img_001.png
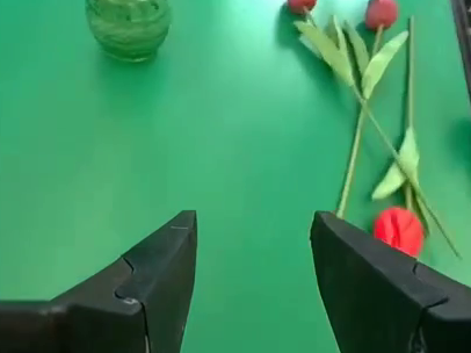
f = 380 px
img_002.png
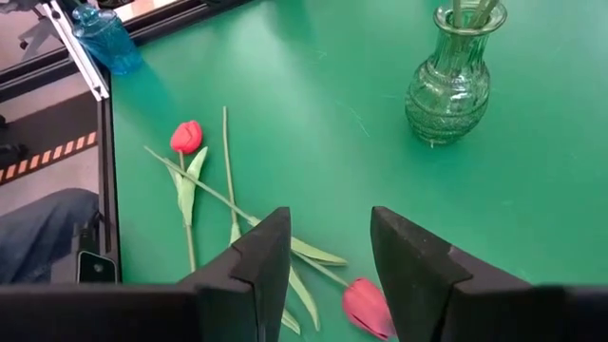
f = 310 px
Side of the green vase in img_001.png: left.
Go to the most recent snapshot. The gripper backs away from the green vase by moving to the left.
